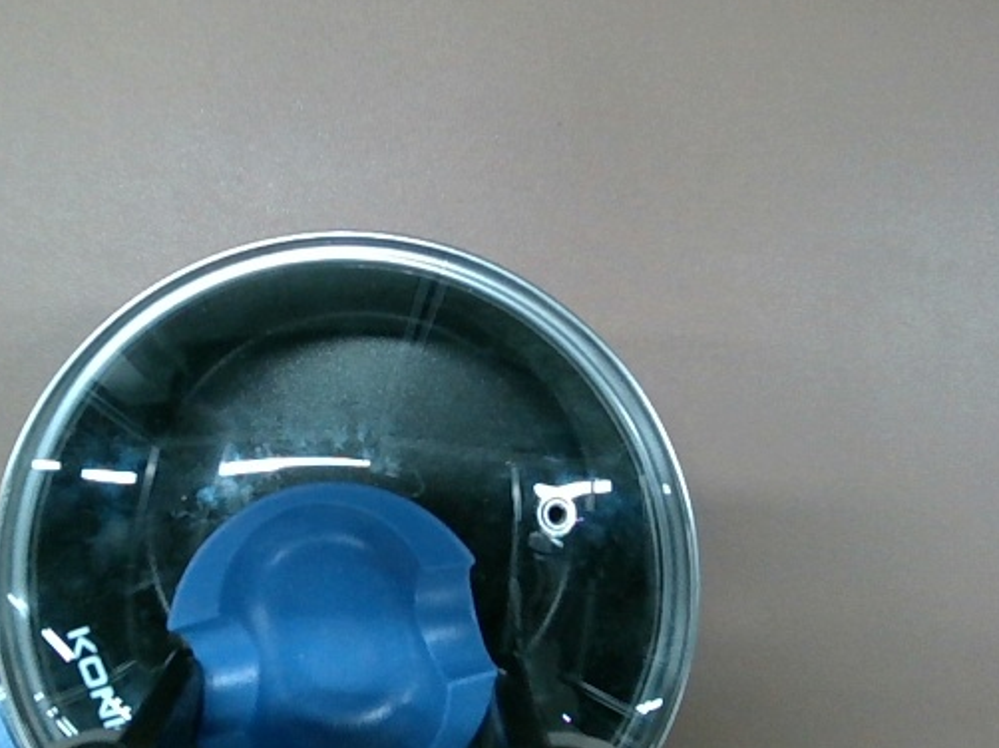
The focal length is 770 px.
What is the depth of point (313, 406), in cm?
20.7
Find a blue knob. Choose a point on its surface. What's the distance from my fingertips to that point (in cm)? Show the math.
Where the fingertips would meet: at (345, 690), depth ~ 16.4 cm
Blue knob: at (331, 651), depth ~ 14.3 cm
Ahead = object depth - fingertip depth = 14.3 - 16.4 = -2.1 cm
Right of the fingertips ~ -0.1 cm
Down from the fingertips ~ -1.5 cm
Total distance = sqrt(ahead**2 + right**2 + down**2) = sqrt((-2.1)**2 + (-0.1)**2 + (-1.5)**2) = 2.6 cm
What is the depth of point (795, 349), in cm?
27.1
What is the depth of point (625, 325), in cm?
26.9
